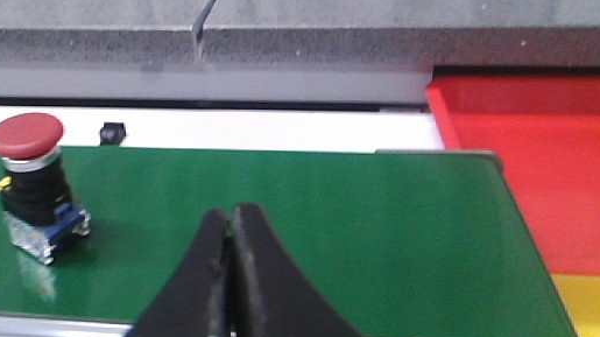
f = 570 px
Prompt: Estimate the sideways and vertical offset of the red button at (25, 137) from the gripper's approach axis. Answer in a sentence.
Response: It's 10.2 cm to the left and 4.7 cm down.

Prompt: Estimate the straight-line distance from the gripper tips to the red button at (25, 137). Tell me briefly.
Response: Around 19.3 cm, I'd say.

